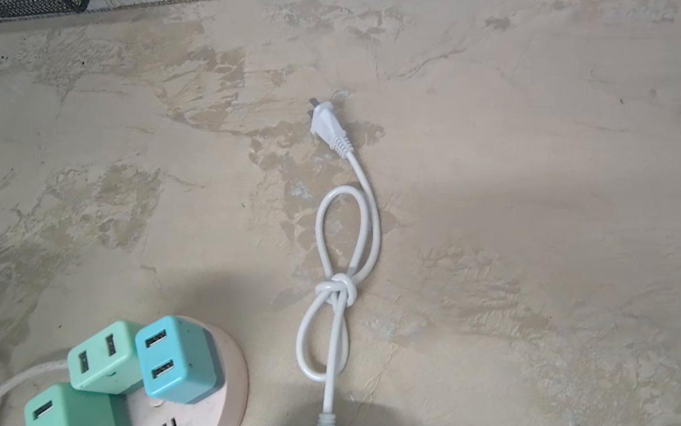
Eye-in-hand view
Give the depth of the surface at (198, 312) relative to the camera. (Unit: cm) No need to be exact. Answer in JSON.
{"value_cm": 32}

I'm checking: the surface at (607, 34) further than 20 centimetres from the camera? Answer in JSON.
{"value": true}

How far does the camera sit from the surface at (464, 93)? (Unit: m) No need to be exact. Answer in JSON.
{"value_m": 0.34}

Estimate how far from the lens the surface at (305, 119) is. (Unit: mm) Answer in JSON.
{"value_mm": 378}

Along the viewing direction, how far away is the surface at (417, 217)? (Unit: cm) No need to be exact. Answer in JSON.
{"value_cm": 30}

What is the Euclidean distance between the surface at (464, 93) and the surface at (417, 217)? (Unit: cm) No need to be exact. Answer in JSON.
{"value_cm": 12}

